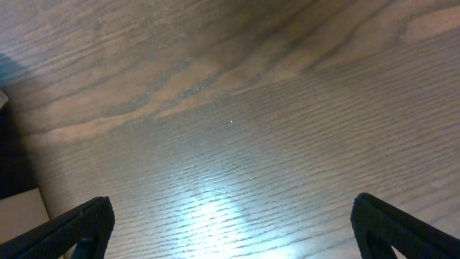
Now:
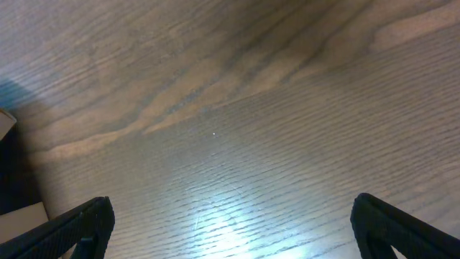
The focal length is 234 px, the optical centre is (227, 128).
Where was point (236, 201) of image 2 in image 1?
[251, 192]
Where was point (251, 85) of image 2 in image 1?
[274, 72]
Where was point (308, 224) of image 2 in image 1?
[324, 216]
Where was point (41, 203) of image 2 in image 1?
[37, 190]
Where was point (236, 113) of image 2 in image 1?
[256, 100]
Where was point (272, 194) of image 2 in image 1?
[289, 185]
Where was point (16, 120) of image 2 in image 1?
[7, 98]
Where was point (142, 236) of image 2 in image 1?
[149, 225]
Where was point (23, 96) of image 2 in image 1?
[16, 72]
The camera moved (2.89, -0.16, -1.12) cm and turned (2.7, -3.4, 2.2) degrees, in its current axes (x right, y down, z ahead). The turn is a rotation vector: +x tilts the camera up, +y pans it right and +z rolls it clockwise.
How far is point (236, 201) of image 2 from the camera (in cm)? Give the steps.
Match in image 1: (251, 192)
Lens distortion: small
With the camera's turn undone = (251, 192) rotated by (-2.7, 3.4, -2.2) degrees = (268, 203)
Disparity in x = 268 − 236 = 32 px
Pixels from centre = 268 − 227 = 41 px
Depth = (focal length × move right − pixels from centre × move ahead) / disparity = (234 × 2.89 − 41 × (-1.12)) / 32 = (676.26 − (-45.92)) / 32 = 722.18 / 32 = 22.6 cm
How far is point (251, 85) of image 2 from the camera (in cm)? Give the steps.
Match in image 1: (274, 72)
Lens distortion: small
With the camera's turn undone = (274, 72) rotated by (-2.7, 3.4, -2.2) degrees = (286, 81)
Disparity in x = 286 − 251 = 35 px
Pixels from centre = 286 − 227 = 59 px
Depth = (focal length × move right − pixels from centre × move ahead) / disparity = (234 × 2.89 − 59 × (-1.12)) / 35 = (676.26 − (-66.08)) / 35 = 742.34 / 35 = 21.2 cm
